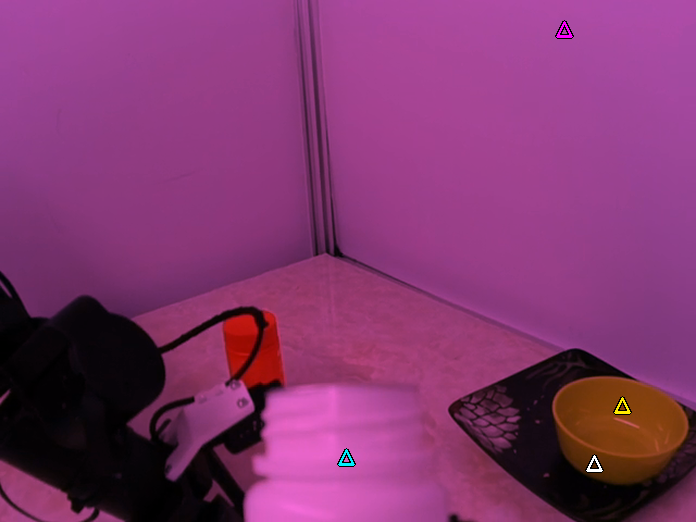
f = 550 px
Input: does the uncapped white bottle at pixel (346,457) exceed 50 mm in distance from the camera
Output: Yes
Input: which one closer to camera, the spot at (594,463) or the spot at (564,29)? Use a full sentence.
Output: Between the spot at (564,29) and the spot at (594,463), the nearer to the camera turns out to be the spot at (594,463).
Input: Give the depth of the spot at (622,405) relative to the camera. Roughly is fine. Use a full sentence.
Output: The spot at (622,405) has a depth from the camera of 462 mm.
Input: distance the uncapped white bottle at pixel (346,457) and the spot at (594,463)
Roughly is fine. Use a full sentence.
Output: The distance from the uncapped white bottle at pixel (346,457) to the spot at (594,463) is 396 mm.
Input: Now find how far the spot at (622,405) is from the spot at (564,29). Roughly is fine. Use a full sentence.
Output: Taking depth into account, the spot at (564,29) and the spot at (622,405) are 388 mm apart.
